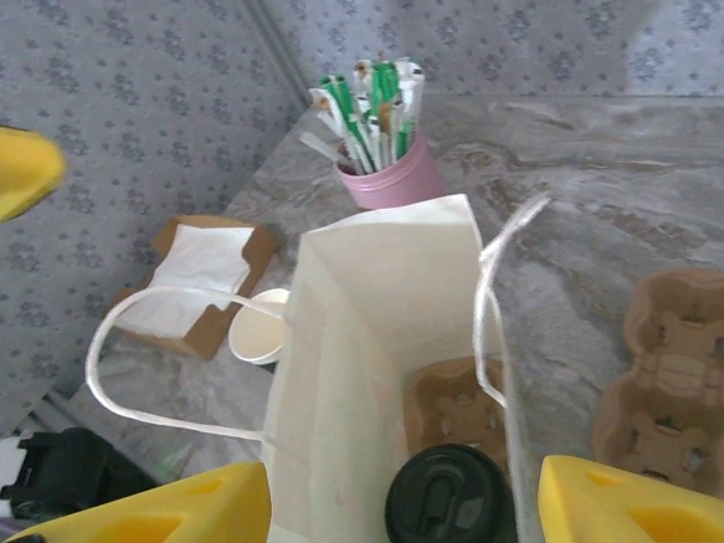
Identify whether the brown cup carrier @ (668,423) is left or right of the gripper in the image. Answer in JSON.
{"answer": "right"}
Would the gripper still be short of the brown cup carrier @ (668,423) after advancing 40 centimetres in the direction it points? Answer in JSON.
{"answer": false}
